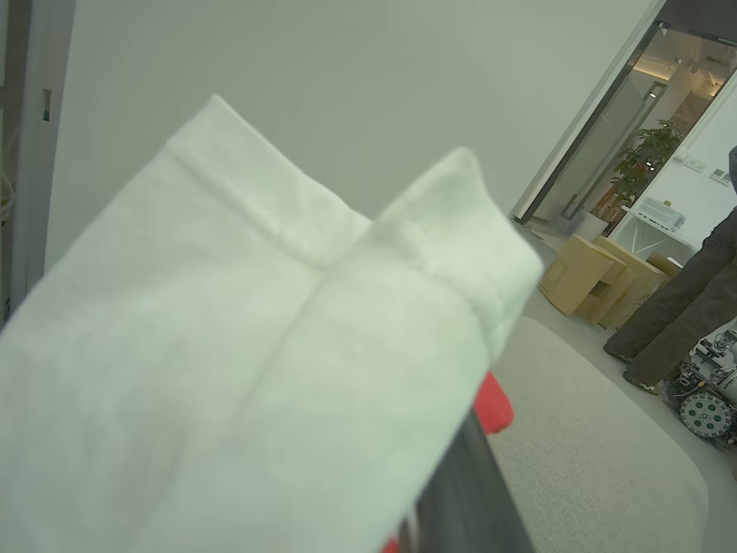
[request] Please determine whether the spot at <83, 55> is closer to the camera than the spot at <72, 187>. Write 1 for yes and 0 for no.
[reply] 1
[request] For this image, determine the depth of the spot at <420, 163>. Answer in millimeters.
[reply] It's 745mm away.
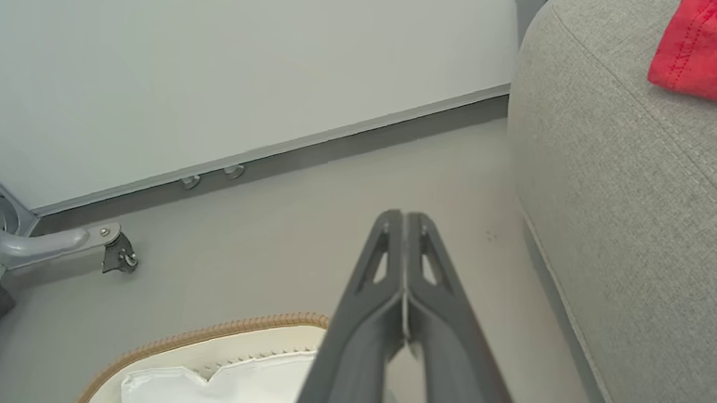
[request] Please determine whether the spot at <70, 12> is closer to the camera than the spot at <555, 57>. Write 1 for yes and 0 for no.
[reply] 0
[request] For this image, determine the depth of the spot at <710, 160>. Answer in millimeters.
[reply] It's 216mm away.
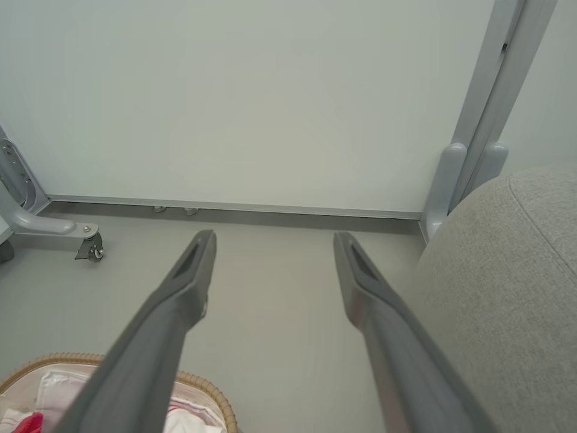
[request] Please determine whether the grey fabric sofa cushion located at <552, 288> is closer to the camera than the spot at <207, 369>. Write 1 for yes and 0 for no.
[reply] 1
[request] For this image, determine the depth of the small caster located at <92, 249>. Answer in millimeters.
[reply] It's 613mm away.
